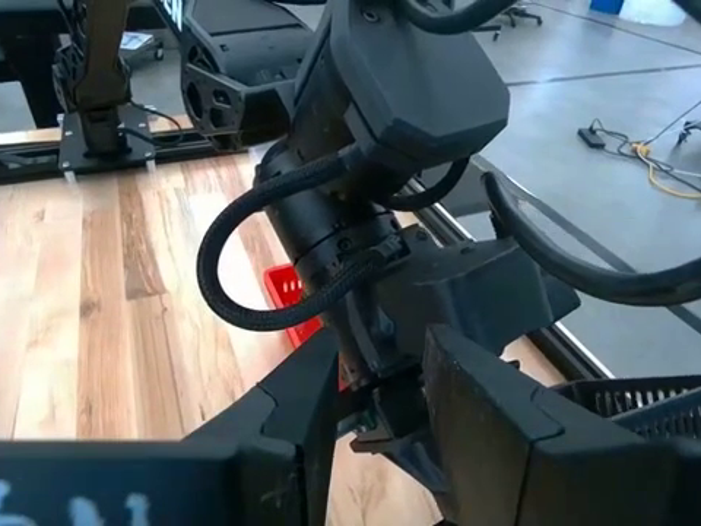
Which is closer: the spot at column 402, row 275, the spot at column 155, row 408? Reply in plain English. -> In this photo, of the spot at column 402, row 275 and the spot at column 155, row 408, the one closer to the camera is the spot at column 402, row 275.
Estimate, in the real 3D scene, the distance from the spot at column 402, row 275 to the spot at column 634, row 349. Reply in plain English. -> The distance of the spot at column 402, row 275 from the spot at column 634, row 349 is about 1785 mm.
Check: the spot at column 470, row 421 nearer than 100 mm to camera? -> yep
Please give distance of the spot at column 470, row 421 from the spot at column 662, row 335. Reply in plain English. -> The spot at column 470, row 421 and the spot at column 662, row 335 are 2002 mm apart.
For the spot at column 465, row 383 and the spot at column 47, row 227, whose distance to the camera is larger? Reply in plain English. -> In terms of distance to the camera, between the spot at column 465, row 383 and the spot at column 47, row 227 the larger belongs to the spot at column 47, row 227.
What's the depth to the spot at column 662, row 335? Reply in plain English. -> The depth of the spot at column 662, row 335 is 1731 mm.
